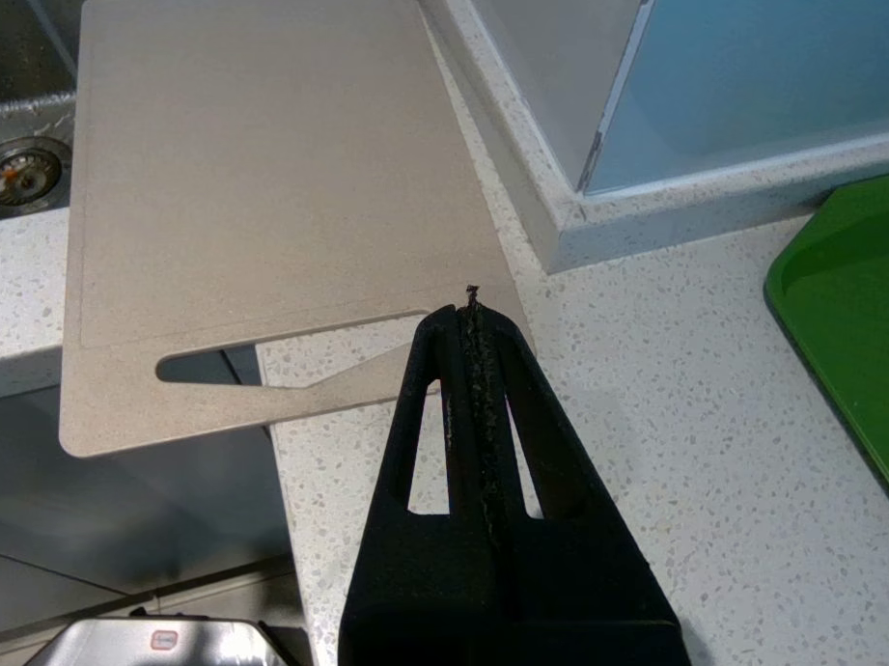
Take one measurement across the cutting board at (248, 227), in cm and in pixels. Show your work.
Actual span: about 24.9 cm
Edge pixels: (69, 227), (493, 227)
Span in pixels = 493 - 69 = 424 px
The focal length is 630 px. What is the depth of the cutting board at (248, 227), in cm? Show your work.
Depth = focal length * actual span / span in pixels = 630 * 24.9 / 424 = 37.0 cm
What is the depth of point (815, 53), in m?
0.269
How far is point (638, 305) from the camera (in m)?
0.344
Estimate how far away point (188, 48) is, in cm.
43.1
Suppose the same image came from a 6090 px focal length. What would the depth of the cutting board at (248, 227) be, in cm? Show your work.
Depth = focal length * actual span / span in pixels = 6090 * 24.9 / 424 = 357.6 cm
